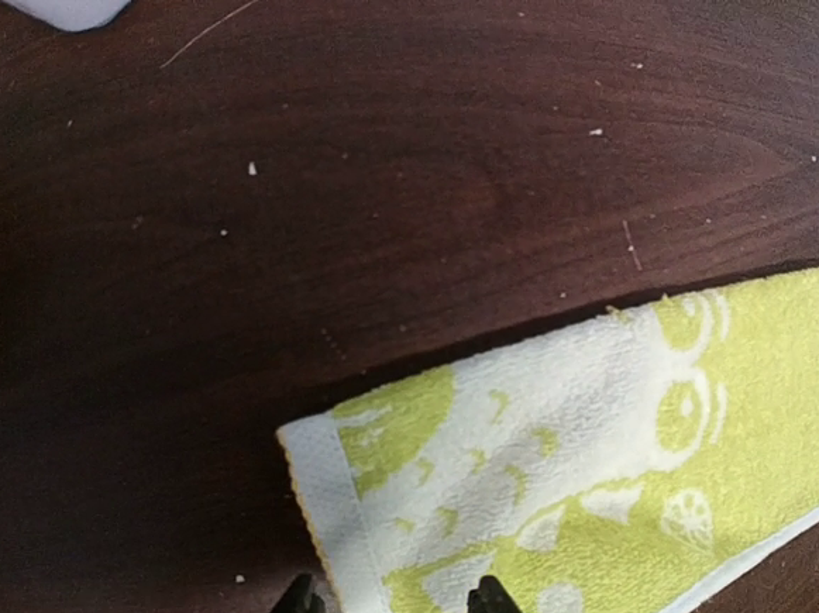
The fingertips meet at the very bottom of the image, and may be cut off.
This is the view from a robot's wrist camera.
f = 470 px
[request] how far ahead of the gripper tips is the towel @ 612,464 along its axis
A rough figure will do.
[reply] Roughly 5 cm.
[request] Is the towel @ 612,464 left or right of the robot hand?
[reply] Right.
